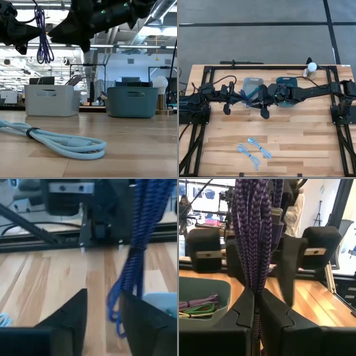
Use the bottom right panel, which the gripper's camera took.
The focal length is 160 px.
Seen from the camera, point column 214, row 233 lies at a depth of 17.9 centimeters.
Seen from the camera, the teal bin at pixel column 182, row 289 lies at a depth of 42.3 centimeters.
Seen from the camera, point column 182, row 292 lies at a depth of 42.4 centimeters.
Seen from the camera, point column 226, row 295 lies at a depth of 42.3 centimeters.
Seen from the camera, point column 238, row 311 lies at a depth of 7.0 centimeters.
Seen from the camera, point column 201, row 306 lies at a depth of 38.3 centimeters.
